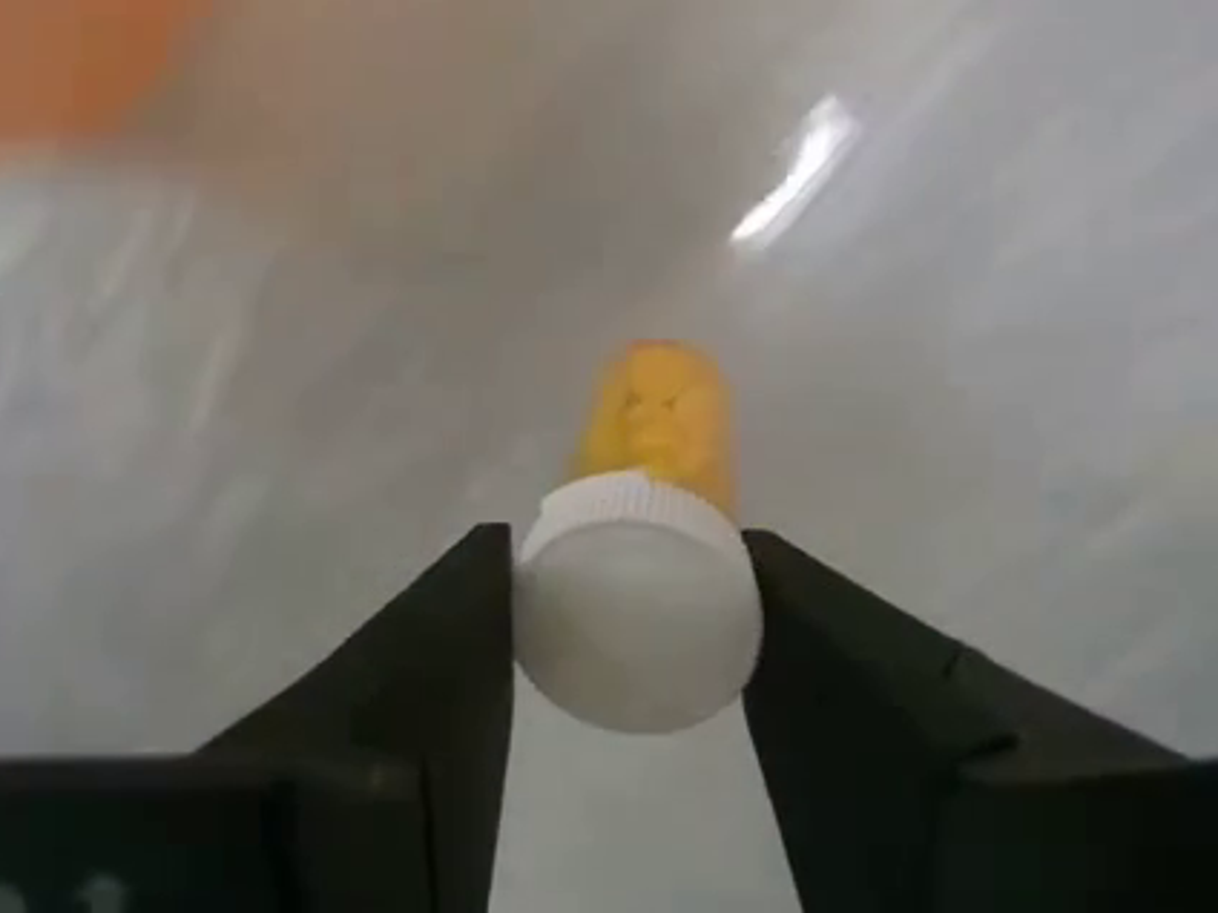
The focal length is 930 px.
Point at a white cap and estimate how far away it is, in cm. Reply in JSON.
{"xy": [639, 615], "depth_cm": 9.1}
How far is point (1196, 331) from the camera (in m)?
0.187
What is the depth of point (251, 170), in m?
0.183
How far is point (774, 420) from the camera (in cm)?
19.4
